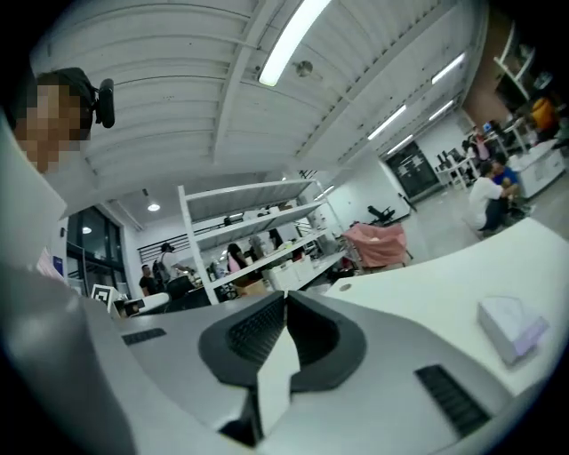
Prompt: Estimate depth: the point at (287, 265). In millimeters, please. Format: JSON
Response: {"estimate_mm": 1315}

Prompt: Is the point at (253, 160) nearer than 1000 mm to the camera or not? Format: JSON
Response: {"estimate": false}

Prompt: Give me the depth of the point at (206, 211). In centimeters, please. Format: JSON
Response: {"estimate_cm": 151.2}

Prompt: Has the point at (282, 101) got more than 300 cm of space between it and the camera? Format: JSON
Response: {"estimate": false}

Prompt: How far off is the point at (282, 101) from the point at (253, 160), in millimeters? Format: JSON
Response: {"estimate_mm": 1194}

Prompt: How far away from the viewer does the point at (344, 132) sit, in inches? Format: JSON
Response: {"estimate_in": 107.6}

